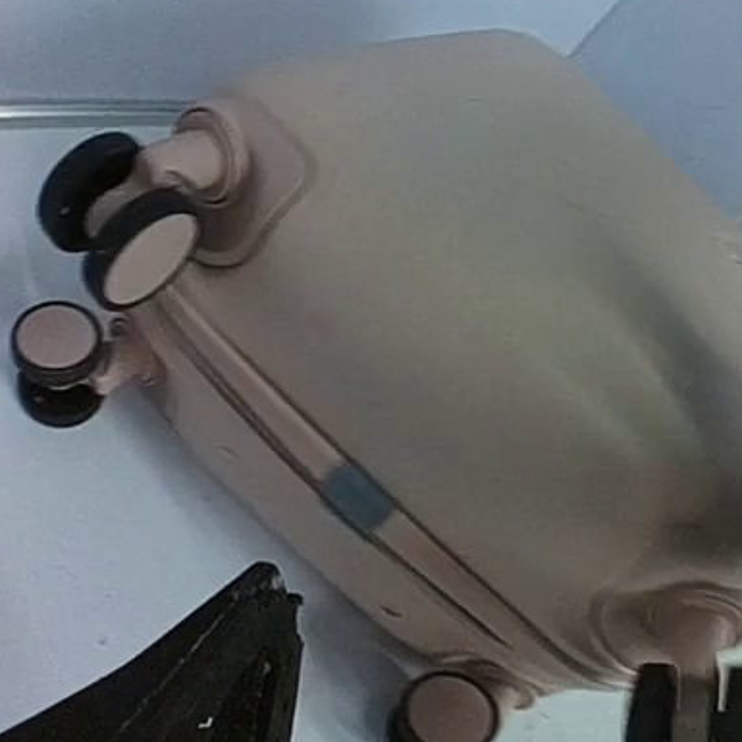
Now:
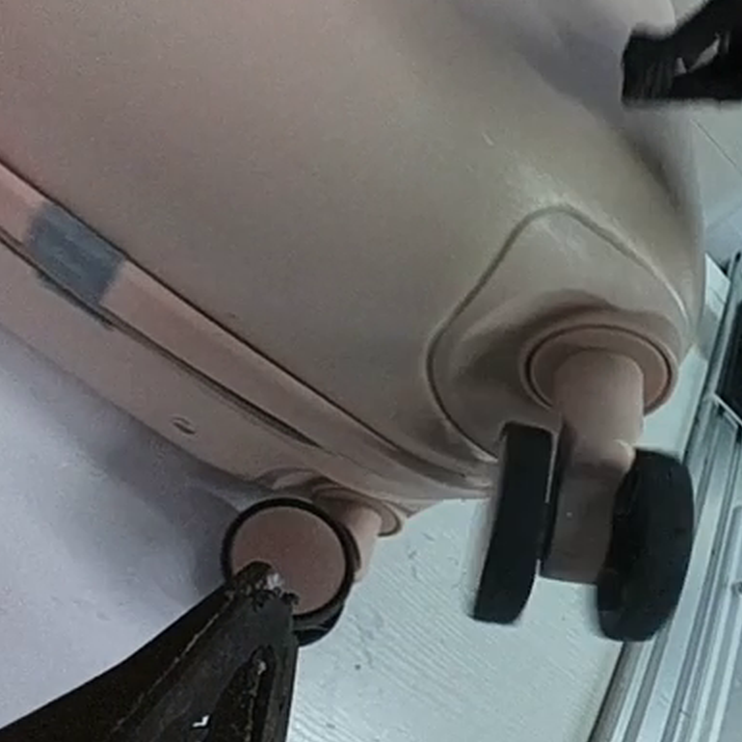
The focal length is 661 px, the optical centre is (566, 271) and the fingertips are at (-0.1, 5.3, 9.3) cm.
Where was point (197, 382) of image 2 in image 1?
[425, 589]
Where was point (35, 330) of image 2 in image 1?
[291, 528]
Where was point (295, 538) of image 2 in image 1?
[456, 701]
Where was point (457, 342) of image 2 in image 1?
[613, 594]
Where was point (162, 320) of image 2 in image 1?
[414, 549]
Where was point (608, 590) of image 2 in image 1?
out of view
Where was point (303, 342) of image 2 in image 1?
[518, 582]
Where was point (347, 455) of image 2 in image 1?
[522, 652]
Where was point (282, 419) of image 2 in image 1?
[484, 623]
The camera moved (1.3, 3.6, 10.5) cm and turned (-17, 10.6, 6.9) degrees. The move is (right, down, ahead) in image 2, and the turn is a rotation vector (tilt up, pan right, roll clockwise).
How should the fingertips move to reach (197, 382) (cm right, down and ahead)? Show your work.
Match in image 1: (425, 589)
Lens distortion: too large to triangulate
Depth by eye ≈ 19.0 cm
Right of the camera ≈ -12.0 cm
Down from the camera ≈ 3.6 cm
Offset = (right, down, depth) − fingertips = (-12.0, 3.6, 19.0) − (-0.1, 5.3, 9.3) = (-11.9, -1.7, 9.7) cm
Would the fingertips close on that exact spot? no
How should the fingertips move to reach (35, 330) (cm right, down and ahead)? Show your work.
Match in image 1: (291, 528)
Lens distortion: too large to triangulate
Depth by eye ≈ 19.6 cm
Right of the camera ≈ -20.4 cm
Down from the camera ≈ 2.3 cm
Offset = (right, down, depth) − fingertips = (-20.4, 2.3, 19.6) − (-0.1, 5.3, 9.3) = (-20.3, -3.0, 10.3) cm
Would the fingertips close on that exact spot? no
